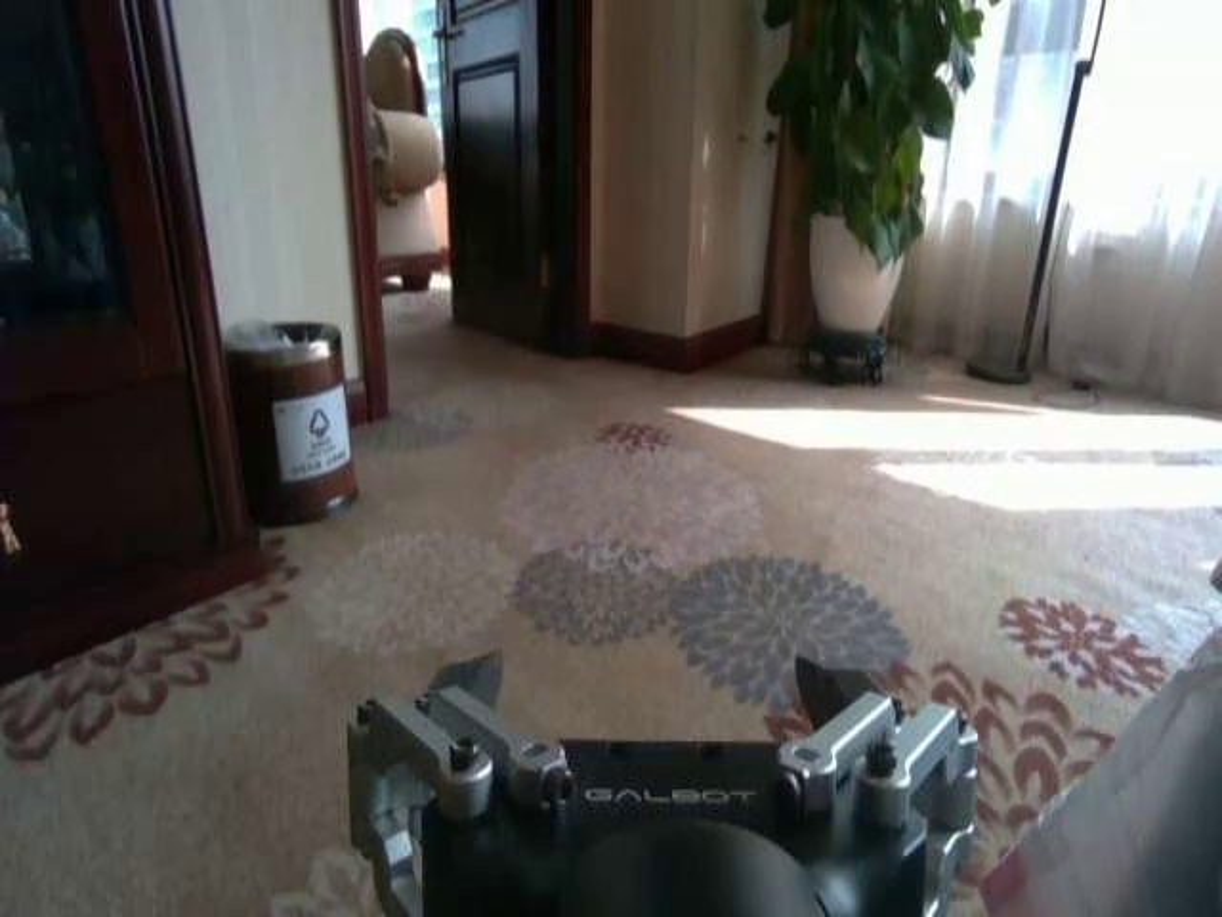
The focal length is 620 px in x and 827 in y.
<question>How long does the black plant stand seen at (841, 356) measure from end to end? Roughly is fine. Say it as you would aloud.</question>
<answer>twenty-eight centimetres</answer>
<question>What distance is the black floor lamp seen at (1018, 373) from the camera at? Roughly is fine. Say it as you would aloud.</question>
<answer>two hundred seventeen centimetres</answer>
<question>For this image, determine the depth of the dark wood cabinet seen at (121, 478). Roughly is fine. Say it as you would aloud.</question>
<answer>eighty-nine centimetres</answer>
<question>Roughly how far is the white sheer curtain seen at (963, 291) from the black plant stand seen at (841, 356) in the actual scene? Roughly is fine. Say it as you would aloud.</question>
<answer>seventy-two centimetres</answer>
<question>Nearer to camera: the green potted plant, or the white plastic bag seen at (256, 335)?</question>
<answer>the white plastic bag</answer>
